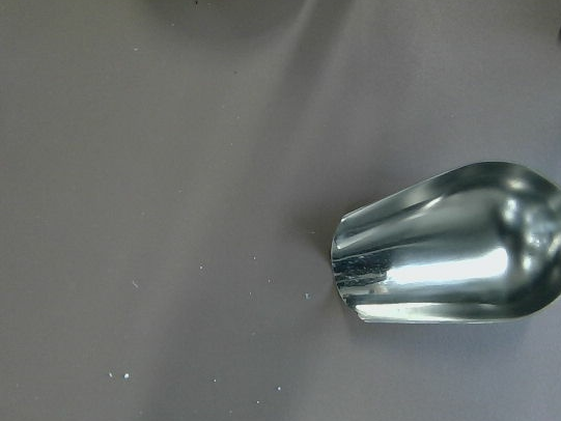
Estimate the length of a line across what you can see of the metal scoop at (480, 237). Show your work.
Actual size ≈ 9.7 cm
Opposite edges: (480, 163), (480, 321)
Size in the image = 321 − 163 = 158 px
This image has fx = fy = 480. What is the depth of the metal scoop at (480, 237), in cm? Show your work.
Depth = focal length × actual size ÷ size in the image = 480 × 9.7 ÷ 158 = 29.5 cm
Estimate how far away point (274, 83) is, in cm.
35.3
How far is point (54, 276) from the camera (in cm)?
33.5
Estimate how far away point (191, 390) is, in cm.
31.8
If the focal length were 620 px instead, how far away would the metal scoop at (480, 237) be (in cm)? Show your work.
Depth = focal length × actual size ÷ size in the image = 620 × 9.7 ÷ 158 = 38.1 cm
